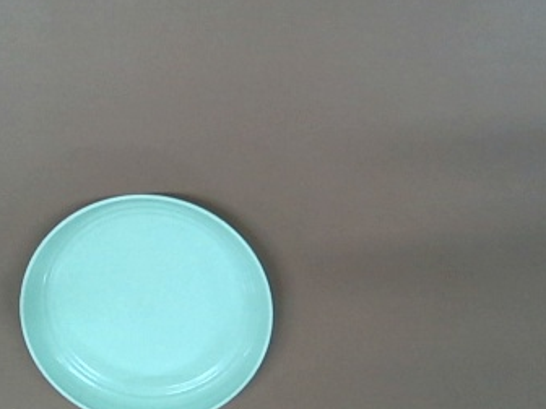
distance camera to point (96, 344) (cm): 51.0
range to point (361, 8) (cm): 45.9
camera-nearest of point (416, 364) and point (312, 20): point (312, 20)
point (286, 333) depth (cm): 52.2
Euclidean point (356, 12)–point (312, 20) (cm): 3.2
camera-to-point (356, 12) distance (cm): 46.0
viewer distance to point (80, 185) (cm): 47.9
